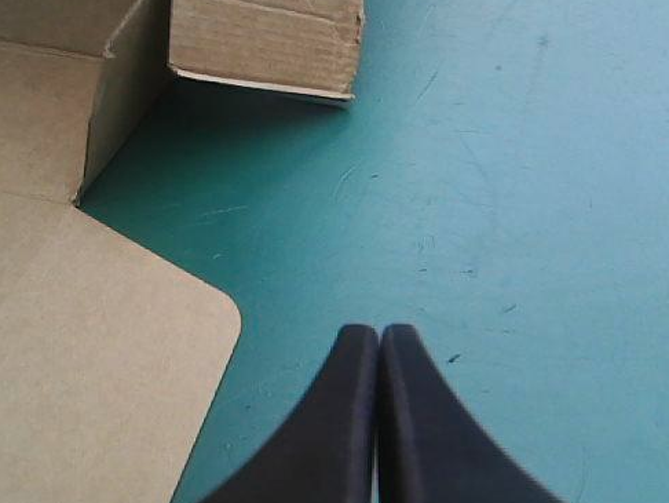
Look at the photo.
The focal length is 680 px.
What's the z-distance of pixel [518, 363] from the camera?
around 26.6 cm
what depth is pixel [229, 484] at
around 7.5 cm
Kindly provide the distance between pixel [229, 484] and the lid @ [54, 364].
around 22.0 cm
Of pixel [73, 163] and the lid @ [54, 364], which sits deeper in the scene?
pixel [73, 163]
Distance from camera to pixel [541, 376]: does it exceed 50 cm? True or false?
false
